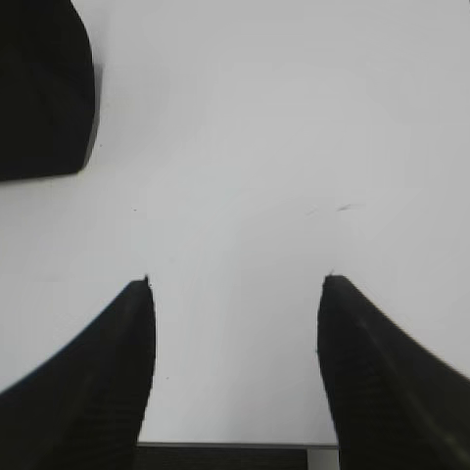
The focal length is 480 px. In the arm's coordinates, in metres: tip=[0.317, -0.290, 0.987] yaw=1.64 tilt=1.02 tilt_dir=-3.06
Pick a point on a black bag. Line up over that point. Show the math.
Black bag: at (18, 121)
Spot straight below the gripper: (243, 447)
Error right in the picture ≈ -0.162 m
Error up in the picture ≈ 0.216 m
Picture right, in the arm's axes = (cos(yaw), sin(yaw)) = (cos(1.64), sin(1.64)) = (-0.069, 0.998)
Picture up, in the arm's axes = (-sin(yaw), cos(yaw)) = (-0.998, -0.069)
Move = error right × picture right + error up × picture up = -0.162 × (-0.069, 0.998) + 0.216 × (-0.998, -0.069) = (-0.204, -0.177) m
Target = tip + move = (0.317, -0.290) + (-0.204, -0.177) = (0.113, -0.467) m
Length of the move = √((-0.204)² + (-0.177)²) = 0.270 m
Already lined up (within 0.02 m)? 0.270 ≥ 0.02, so no
